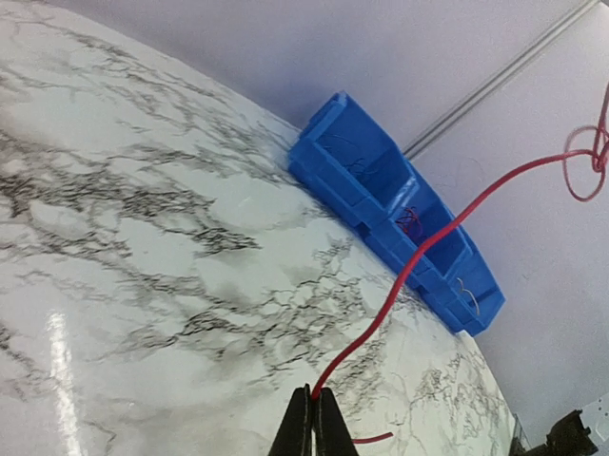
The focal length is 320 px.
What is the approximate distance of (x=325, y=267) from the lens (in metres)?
0.34

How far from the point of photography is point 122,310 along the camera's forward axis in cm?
14.6

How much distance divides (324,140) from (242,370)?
1.646ft

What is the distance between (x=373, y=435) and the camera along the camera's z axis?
0.22m

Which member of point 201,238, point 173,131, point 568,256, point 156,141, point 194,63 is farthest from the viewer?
point 568,256

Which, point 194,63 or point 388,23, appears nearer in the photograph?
point 194,63

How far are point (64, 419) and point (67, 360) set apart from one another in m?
0.03

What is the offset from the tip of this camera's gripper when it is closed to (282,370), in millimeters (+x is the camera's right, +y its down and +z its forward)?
(-20, 39, 110)

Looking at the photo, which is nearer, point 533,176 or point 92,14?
point 92,14

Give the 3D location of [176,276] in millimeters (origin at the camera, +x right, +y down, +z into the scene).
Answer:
(-84, 27, 188)

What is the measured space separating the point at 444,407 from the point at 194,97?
1.628 feet

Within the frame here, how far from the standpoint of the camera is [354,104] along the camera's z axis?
55.9 cm

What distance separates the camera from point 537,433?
1.694 feet

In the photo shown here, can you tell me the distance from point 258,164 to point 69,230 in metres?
0.25

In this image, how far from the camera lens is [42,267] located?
122 mm

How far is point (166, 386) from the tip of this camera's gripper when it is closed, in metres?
0.09

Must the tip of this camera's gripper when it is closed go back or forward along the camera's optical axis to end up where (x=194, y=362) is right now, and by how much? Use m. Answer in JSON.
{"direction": "forward", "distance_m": 0.067}

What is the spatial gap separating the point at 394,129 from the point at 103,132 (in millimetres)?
690

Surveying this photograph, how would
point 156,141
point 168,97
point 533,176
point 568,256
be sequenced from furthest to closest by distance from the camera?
point 533,176 → point 568,256 → point 168,97 → point 156,141

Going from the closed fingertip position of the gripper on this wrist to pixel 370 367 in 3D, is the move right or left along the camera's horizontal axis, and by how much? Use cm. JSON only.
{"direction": "right", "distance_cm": 5.5}

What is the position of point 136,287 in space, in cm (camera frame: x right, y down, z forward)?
(-9.8, 3.0, 16.2)

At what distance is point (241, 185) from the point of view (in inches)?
12.32

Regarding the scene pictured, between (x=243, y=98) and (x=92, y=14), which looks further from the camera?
(x=243, y=98)

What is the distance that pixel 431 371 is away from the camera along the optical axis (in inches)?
14.47

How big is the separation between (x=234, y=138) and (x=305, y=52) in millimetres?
251

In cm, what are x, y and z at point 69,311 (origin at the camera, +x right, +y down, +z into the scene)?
(-11.7, 3.7, 12.2)

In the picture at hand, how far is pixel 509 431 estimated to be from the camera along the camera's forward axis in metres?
0.46
